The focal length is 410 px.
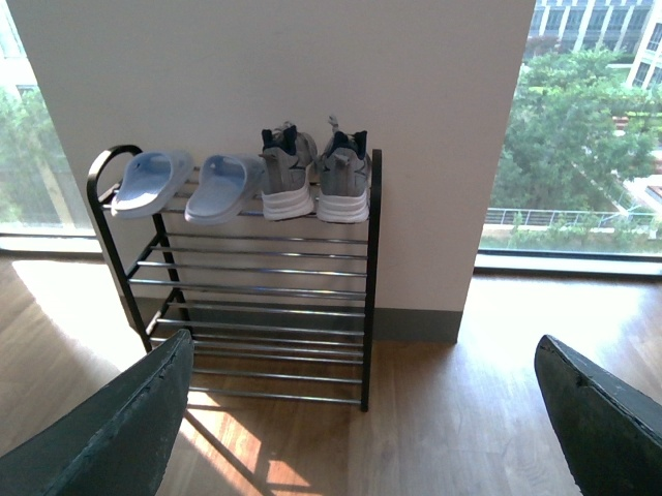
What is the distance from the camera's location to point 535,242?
1.30 meters

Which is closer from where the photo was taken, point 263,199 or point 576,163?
point 263,199

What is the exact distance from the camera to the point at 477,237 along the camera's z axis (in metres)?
0.89

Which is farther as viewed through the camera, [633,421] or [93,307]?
[93,307]

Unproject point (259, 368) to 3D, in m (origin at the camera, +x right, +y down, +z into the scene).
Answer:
(-0.181, 0.289, 1.030)

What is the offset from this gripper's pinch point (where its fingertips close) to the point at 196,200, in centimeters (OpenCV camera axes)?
(-23.2, -10.9, 58.2)

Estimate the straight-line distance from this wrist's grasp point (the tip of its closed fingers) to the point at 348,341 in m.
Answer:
0.99

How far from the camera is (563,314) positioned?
3.990ft

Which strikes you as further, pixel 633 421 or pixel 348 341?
pixel 348 341

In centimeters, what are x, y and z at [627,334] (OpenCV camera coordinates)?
(83.6, 23.0, 115.2)

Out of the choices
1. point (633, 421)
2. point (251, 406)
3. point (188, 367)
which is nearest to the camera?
point (633, 421)

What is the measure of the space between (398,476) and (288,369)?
0.36 metres

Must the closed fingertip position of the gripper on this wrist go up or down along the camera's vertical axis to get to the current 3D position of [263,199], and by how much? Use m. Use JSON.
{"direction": "up", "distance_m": 0.112}

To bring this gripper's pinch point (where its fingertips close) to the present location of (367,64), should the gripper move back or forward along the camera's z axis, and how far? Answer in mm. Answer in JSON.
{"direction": "forward", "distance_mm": 595}

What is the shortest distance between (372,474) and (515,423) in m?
0.35

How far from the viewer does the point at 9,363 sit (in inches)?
42.76

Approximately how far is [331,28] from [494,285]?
3.186 feet

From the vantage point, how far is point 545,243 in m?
1.30

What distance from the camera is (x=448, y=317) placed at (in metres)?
1.05

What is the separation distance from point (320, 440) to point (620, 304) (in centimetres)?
101.9

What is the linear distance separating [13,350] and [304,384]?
0.82 meters

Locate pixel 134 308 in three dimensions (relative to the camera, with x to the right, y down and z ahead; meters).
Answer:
(-0.410, 0.116, 0.857)

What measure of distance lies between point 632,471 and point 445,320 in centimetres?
102.5

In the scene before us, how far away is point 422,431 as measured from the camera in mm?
898

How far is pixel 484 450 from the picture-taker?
864 millimetres

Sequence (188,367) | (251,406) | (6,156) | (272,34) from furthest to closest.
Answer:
1. (6,156)
2. (251,406)
3. (272,34)
4. (188,367)

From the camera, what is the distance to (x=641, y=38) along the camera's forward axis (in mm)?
956
